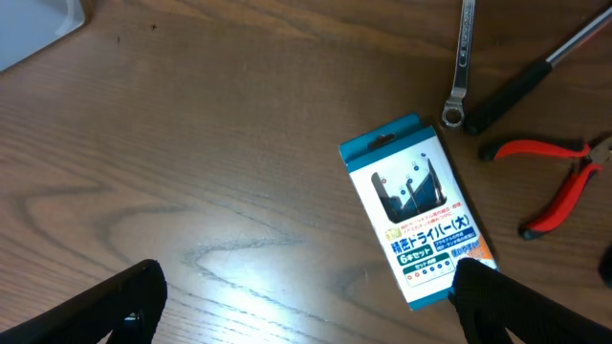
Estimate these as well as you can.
Toward which side of the photo does the blue-and-white screwdriver-bit packet located at <415, 210> have to be moved to sit in line with the gripper? left
Measured from the camera's view, what's the offset of the blue-and-white screwdriver-bit packet located at <415, 210> from the container located at <34, 28> in left/right, up/down and forward/back? (in cm) Positive means right and up and forward. (36.2, -17.7, -6.2)
From the silver wrench located at <462, 57>, is the blue-and-white screwdriver-bit packet located at <415, 210> down or up in the frame? down
Direction to move the silver wrench located at <462, 57> so it's aligned with the gripper (right/left, image frame)? left
